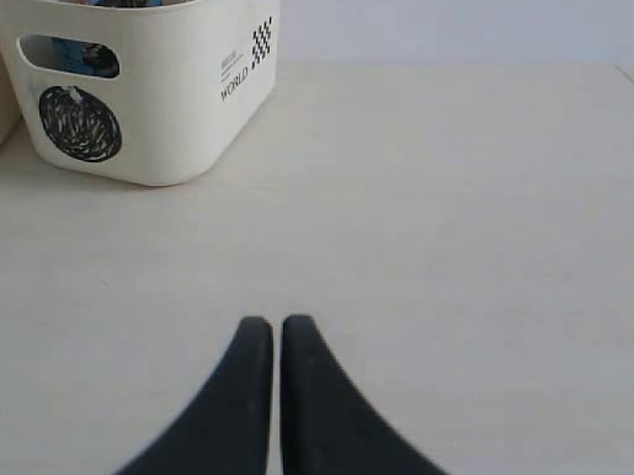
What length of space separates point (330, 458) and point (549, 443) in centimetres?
27.1

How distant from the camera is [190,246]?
16.15 inches

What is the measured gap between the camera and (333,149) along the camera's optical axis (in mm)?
516

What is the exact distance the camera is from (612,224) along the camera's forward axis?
1.464ft

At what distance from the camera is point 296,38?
2.102 ft

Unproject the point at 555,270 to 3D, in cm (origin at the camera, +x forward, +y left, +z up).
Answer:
(40.7, -15.4, -2.0)

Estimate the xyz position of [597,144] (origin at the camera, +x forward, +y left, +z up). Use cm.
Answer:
(53.5, -24.0, 8.1)

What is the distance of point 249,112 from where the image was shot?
0.53m

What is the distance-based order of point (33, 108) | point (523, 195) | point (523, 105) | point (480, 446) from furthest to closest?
point (523, 105) > point (523, 195) > point (33, 108) > point (480, 446)

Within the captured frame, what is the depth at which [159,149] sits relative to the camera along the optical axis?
434mm

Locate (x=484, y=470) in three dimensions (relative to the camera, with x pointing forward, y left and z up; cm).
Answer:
(29.6, -7.7, -10.7)

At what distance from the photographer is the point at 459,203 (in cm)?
46.0

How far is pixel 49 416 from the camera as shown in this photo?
12.07 inches

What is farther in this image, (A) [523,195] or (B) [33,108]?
(A) [523,195]

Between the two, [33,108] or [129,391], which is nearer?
[129,391]

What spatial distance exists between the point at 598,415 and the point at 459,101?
0.35 m

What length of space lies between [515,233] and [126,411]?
11.06 inches

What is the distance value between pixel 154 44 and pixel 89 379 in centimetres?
20.5

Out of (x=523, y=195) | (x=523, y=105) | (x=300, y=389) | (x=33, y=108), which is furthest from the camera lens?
(x=523, y=105)

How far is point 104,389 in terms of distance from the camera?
0.32 m

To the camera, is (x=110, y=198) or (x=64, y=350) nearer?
(x=64, y=350)

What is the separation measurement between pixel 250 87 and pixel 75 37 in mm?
168

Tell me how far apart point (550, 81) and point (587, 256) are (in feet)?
0.93
